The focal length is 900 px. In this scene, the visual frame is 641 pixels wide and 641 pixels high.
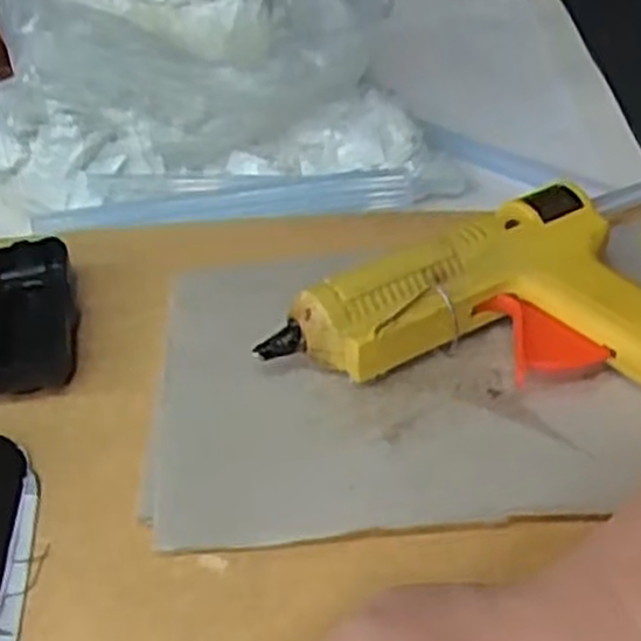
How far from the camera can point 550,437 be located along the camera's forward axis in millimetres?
381

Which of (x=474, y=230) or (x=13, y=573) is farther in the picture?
(x=474, y=230)

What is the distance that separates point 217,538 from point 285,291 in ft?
0.475

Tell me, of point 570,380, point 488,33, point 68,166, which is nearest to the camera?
point 570,380

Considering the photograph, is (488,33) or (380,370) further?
(488,33)

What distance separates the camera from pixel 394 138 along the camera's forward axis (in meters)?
0.681

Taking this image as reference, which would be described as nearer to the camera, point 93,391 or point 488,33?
point 93,391

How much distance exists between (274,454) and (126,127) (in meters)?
0.362

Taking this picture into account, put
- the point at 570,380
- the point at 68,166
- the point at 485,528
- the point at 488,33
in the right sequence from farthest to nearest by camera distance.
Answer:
the point at 488,33
the point at 68,166
the point at 570,380
the point at 485,528

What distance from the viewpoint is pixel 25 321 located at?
465mm

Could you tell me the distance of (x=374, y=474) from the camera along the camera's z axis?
1.210ft

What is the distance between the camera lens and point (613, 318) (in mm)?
398

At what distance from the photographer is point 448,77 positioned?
0.949 m

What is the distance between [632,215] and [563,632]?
310 millimetres

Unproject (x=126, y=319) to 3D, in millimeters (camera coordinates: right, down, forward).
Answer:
(-102, -1, 473)

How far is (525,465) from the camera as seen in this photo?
1.207 feet

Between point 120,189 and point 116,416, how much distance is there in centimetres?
26.8

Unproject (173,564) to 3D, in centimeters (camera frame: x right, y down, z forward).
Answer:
(-5.8, 9.6, 35.0)

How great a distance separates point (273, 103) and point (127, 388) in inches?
11.71

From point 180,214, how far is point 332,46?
15.8 centimetres

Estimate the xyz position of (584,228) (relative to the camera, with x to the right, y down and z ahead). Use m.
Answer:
(0.130, -0.045, 0.444)

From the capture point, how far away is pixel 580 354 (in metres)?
0.395

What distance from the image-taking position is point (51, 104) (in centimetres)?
64.7
